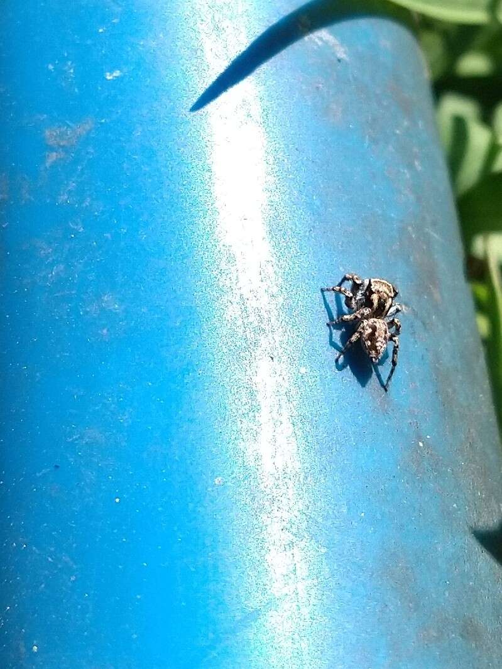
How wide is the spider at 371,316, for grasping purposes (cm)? 0.6 cm
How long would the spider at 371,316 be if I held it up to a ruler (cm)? 1.0 cm
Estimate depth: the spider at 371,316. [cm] 12.4 cm
